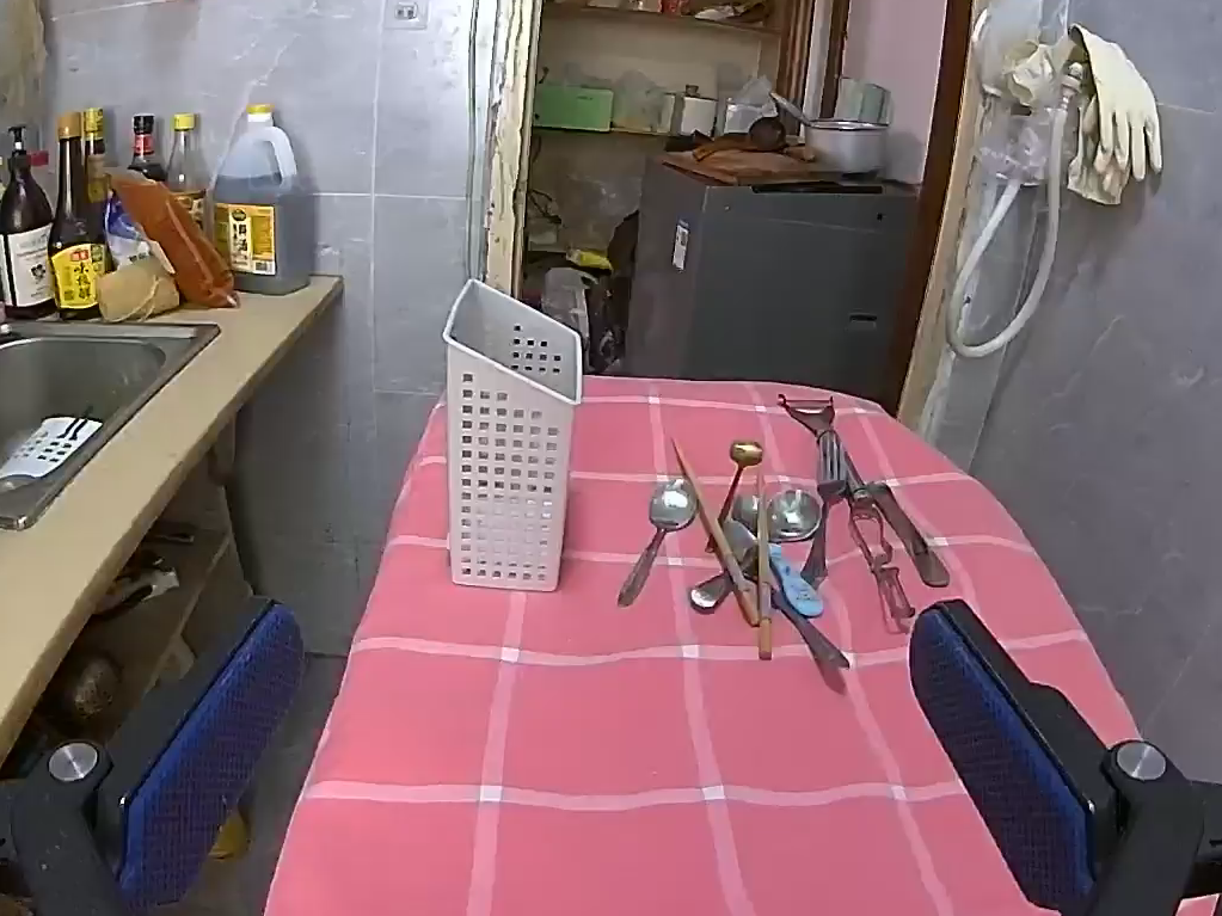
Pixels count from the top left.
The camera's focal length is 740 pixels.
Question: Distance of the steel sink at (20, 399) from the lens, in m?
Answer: 0.715 meters

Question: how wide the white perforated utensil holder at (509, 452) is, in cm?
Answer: 7.1 centimeters

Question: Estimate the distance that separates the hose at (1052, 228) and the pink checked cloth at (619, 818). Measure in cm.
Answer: 97.6 centimeters

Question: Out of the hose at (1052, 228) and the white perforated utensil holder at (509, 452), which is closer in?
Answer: the white perforated utensil holder

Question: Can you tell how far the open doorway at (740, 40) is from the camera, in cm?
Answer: 215.0 centimeters

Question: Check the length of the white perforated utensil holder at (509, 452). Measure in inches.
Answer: 7.6 inches

